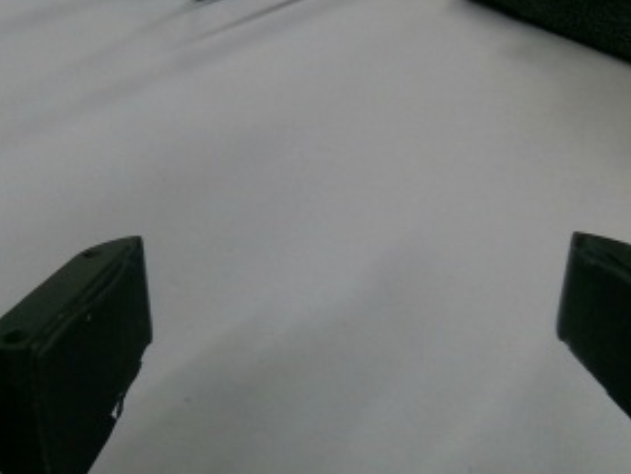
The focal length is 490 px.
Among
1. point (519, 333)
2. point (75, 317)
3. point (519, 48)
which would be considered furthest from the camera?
point (519, 48)

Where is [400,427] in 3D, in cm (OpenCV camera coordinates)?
(2.2, 4.9, 12.6)

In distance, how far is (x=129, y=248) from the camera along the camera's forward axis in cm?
8.5

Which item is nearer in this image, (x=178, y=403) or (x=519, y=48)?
(x=178, y=403)

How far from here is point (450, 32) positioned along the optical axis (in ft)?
0.74

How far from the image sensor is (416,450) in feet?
0.41

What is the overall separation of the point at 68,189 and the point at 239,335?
0.253 ft

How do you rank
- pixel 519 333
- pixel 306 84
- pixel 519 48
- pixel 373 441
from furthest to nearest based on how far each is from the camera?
pixel 519 48
pixel 306 84
pixel 519 333
pixel 373 441

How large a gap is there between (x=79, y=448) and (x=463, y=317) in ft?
0.36

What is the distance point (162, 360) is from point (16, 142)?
0.10 m

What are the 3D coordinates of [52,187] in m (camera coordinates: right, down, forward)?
(-0.087, -0.016, 0.158)

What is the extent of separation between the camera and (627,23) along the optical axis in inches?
8.66

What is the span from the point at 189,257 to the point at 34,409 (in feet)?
0.29

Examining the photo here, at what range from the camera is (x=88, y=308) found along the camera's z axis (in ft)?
0.23

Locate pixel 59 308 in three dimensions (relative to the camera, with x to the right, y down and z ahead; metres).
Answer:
(-0.036, 0.010, 0.067)

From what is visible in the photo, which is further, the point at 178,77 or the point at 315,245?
the point at 178,77

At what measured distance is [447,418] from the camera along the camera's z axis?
12.9 centimetres

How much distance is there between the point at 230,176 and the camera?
0.549 ft

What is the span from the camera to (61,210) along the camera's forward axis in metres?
0.15

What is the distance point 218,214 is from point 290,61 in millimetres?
84

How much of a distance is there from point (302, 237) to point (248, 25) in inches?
4.53

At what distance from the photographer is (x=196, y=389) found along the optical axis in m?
0.13

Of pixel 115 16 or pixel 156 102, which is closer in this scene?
pixel 156 102
